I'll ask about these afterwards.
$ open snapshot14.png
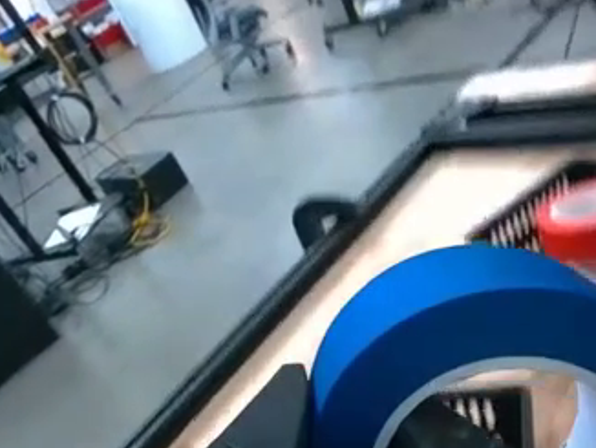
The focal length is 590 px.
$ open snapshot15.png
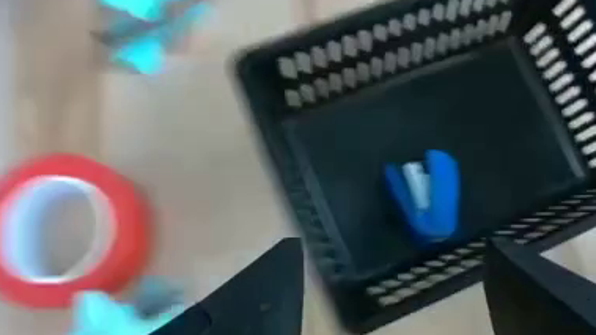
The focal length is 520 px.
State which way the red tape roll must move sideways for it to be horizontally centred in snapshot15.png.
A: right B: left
A: right
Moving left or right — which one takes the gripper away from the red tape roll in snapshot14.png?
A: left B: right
A: left
